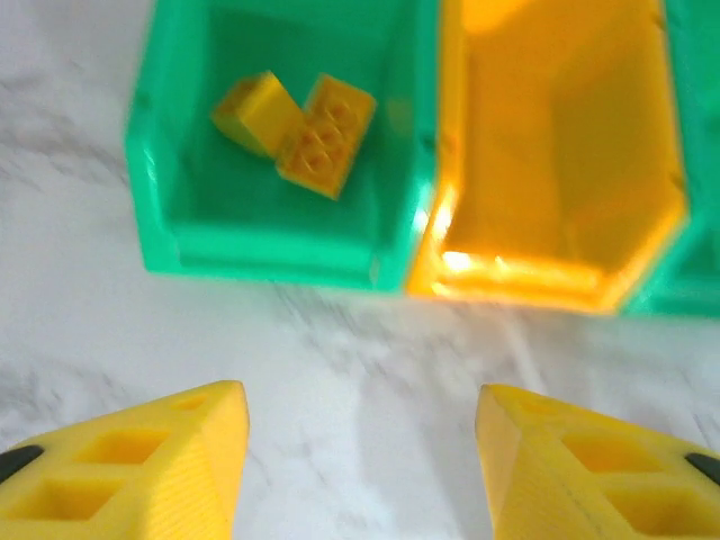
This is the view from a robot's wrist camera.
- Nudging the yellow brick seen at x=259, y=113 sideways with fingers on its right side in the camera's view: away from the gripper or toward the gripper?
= away from the gripper
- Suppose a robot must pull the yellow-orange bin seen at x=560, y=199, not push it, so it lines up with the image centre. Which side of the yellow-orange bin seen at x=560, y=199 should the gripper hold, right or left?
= left
